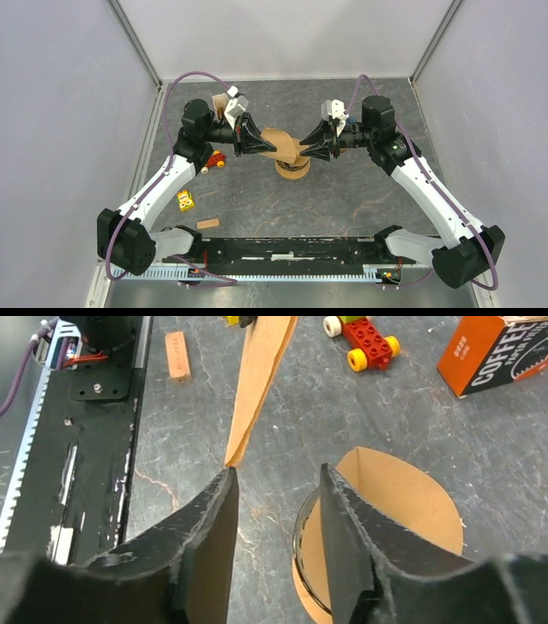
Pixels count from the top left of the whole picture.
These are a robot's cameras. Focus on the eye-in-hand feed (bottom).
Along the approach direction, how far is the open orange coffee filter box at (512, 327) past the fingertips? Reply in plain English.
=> Close to 26.2 centimetres.
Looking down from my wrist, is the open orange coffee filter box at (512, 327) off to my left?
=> No
